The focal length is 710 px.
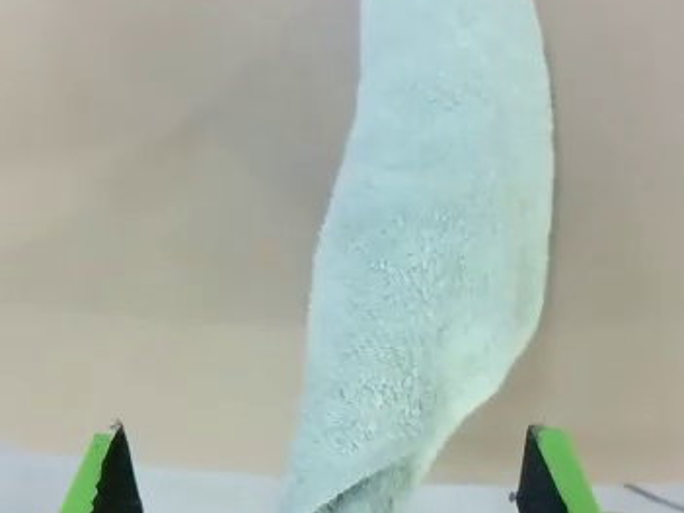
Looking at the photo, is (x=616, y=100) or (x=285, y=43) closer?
(x=616, y=100)

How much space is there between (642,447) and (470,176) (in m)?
0.203

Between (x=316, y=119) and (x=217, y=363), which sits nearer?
(x=316, y=119)

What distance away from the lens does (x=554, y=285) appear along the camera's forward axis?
0.315 metres

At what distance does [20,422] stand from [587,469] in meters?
0.334

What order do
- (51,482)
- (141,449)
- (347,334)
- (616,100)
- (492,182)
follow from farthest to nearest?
(51,482), (141,449), (616,100), (492,182), (347,334)

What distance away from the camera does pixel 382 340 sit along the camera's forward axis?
6.12 inches

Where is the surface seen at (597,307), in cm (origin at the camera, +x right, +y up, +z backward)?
(11.8, -2.3, -31.2)

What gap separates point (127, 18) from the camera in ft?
1.127

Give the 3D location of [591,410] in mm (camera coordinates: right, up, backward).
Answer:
(120, -74, -321)

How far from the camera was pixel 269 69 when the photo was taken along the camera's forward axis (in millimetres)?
330

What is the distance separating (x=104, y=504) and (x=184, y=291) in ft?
0.813

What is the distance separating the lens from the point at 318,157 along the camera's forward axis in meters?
0.332

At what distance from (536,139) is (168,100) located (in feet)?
0.626

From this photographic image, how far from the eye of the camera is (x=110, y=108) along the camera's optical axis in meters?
0.354

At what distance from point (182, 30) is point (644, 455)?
1.026 feet

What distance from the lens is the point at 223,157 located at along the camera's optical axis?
1.127 feet

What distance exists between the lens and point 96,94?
0.355m

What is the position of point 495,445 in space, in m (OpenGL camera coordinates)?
(0.076, -0.093, -0.335)

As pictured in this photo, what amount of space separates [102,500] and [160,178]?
10.09 inches

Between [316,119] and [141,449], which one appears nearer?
[316,119]

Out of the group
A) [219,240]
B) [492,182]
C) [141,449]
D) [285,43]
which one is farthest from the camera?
[141,449]

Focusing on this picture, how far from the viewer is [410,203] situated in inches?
7.19
